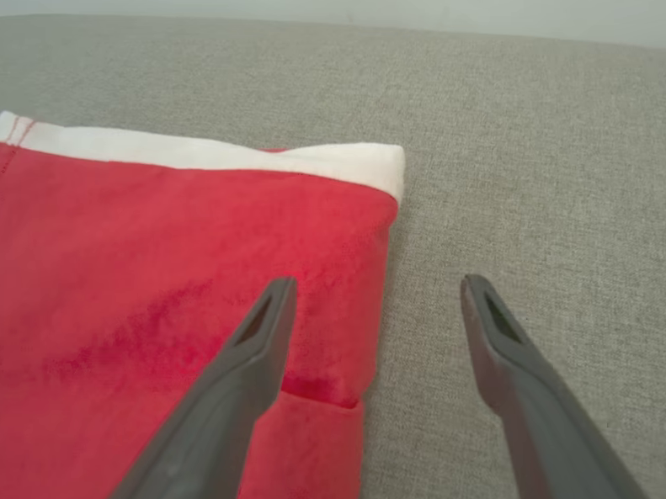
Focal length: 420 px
Tell me if the point at (508,262) is beyond 30 centimeters from the camera. Yes or no?
No.
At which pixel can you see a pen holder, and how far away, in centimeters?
I don't see a pen holder.
Where in the image do you see a red cloth, and how far from the camera (in centimeters)?
(106,313), 14.7 centimeters
what depth is the point at (29,30) at
Tell me briefly.
40.5 centimeters, roughly.
